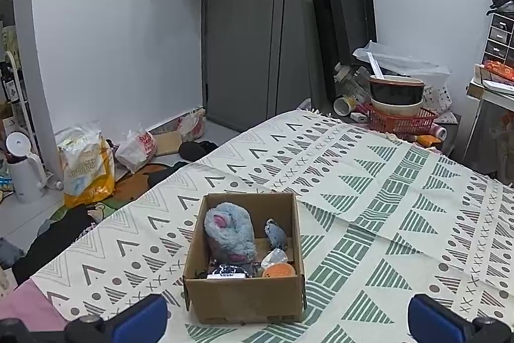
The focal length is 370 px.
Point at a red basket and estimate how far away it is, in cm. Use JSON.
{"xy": [404, 125], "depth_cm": 99.0}
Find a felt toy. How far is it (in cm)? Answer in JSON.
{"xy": [228, 221], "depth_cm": 58.1}
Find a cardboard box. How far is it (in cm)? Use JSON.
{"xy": [255, 300], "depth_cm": 47.0}
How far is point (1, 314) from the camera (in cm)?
45.1
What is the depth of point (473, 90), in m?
0.80
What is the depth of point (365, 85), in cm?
110.3
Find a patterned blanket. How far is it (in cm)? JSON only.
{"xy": [398, 221], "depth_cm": 69.1}
